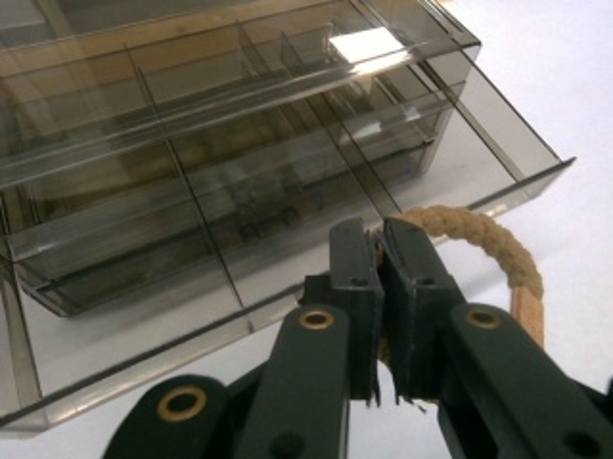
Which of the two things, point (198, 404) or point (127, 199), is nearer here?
point (198, 404)

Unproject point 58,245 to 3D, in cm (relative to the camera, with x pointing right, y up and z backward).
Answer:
(-9.6, -0.6, -16.6)

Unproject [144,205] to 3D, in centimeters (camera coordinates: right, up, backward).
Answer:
(-6.5, 1.0, -17.2)

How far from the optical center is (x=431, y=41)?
19.5cm

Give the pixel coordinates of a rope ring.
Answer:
[487, 245]

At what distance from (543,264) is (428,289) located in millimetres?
220

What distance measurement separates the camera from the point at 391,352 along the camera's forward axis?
0.285 feet

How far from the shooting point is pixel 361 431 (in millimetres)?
204

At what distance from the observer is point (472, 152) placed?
0.299m

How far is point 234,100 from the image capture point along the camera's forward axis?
16.9 cm

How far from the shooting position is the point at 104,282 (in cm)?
21.7

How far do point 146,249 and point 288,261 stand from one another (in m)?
0.079

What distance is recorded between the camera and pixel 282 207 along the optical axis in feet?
0.782

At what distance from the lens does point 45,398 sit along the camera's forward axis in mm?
120

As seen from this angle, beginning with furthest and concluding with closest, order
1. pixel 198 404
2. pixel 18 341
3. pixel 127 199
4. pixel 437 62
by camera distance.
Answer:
pixel 437 62, pixel 127 199, pixel 18 341, pixel 198 404

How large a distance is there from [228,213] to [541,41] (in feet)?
1.119

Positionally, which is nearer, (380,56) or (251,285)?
(380,56)

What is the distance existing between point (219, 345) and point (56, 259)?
0.092 m
